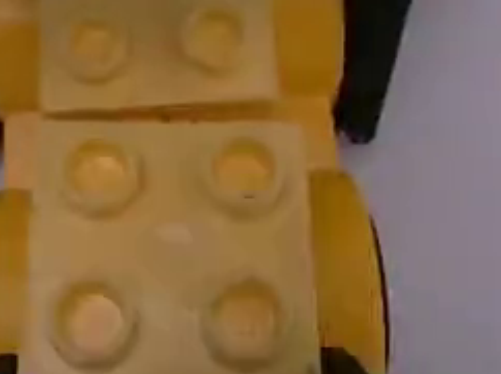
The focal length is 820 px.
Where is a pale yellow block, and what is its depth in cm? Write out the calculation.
Location: (172, 364)
Endpoints: (23, 340), (317, 340)
Size in pixels = 317 - 23 = 294 px
Actual size ≈ 3.2 cm
Distance = focal length * actual size / size in pixels = 820 * 3.2 / 294 = 8.9 cm
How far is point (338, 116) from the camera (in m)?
0.134
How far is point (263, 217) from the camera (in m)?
0.092
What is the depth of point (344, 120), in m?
0.135
